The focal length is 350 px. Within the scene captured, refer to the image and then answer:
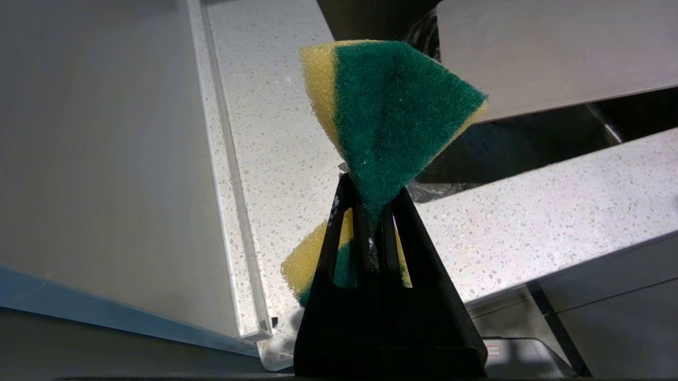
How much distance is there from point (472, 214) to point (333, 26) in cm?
33.9

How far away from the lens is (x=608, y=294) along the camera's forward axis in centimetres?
72.8

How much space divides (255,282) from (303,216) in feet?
0.25

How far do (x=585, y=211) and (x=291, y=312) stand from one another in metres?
0.29

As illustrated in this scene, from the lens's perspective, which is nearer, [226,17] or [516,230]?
[516,230]

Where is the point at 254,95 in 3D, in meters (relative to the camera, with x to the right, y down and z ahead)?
(-0.103, -0.115, 0.420)

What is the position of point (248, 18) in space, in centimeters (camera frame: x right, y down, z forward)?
(-12.9, -24.6, 49.5)

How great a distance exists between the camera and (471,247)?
0.31 m

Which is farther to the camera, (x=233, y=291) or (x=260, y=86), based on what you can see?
(x=260, y=86)

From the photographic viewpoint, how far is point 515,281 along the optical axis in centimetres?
29.8

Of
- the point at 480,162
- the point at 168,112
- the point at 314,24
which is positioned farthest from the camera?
the point at 314,24

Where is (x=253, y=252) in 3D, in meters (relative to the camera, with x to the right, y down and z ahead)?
(-0.079, 0.057, 0.318)

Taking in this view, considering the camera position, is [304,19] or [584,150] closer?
[584,150]

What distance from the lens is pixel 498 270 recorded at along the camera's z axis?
30.3 centimetres

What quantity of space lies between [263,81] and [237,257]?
23.4 cm

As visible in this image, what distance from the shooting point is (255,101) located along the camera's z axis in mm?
415

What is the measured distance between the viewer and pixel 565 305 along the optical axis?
0.85 m

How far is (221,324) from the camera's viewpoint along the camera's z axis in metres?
0.25

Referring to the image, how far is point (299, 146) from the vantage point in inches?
14.82

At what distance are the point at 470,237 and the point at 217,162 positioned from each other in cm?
25.3

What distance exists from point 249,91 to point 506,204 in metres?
0.32

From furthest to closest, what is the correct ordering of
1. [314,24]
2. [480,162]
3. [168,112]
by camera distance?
[314,24]
[480,162]
[168,112]

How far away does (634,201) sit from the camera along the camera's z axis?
1.074 ft
